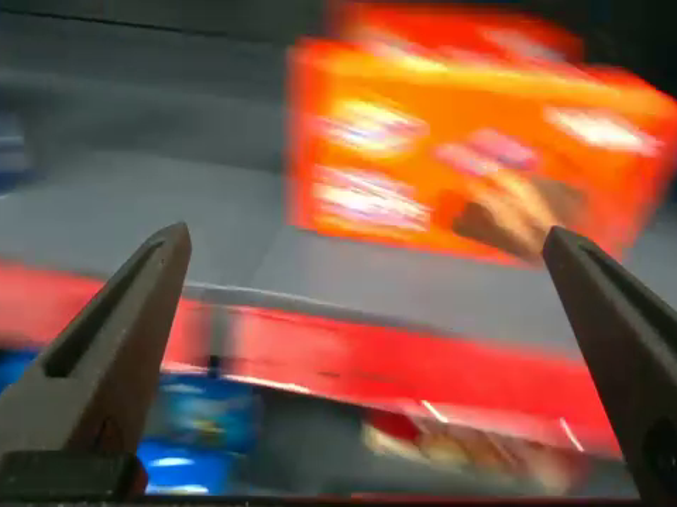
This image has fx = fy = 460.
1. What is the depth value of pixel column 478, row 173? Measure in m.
About 0.265m
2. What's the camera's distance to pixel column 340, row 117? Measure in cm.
About 24.4cm
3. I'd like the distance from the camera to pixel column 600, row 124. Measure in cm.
About 24.5cm
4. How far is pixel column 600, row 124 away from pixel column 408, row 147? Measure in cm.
About 10.2cm
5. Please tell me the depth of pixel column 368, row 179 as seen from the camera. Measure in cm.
About 26.7cm
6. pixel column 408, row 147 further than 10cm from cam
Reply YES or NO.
YES
